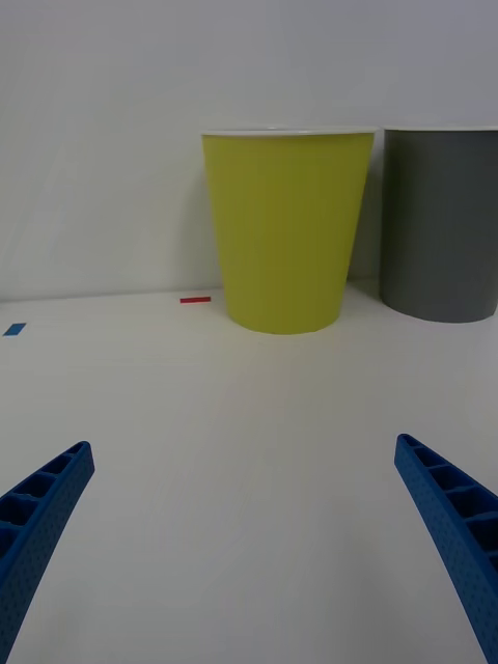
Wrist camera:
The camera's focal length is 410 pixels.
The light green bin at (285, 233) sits 17 inches from the camera.
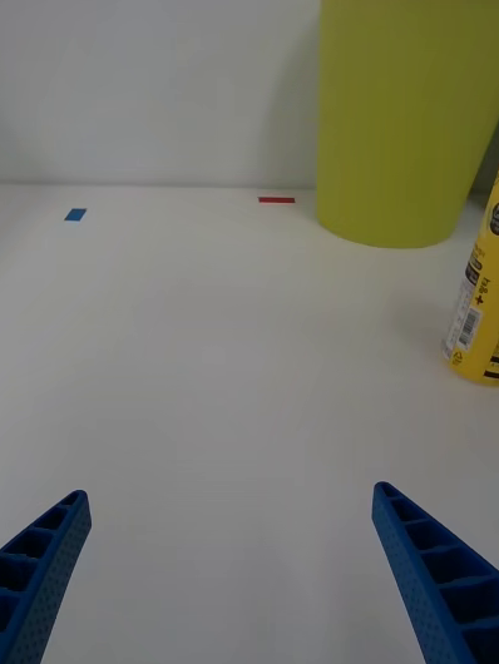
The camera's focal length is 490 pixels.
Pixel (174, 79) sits 23 inches from the camera.
